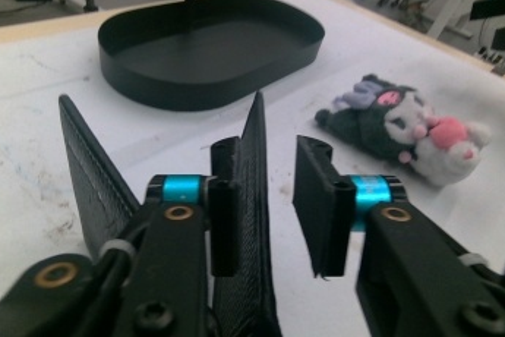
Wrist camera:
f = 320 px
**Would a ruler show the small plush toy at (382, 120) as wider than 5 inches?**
No.

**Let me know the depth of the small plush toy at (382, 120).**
Roughly 10.4 inches.

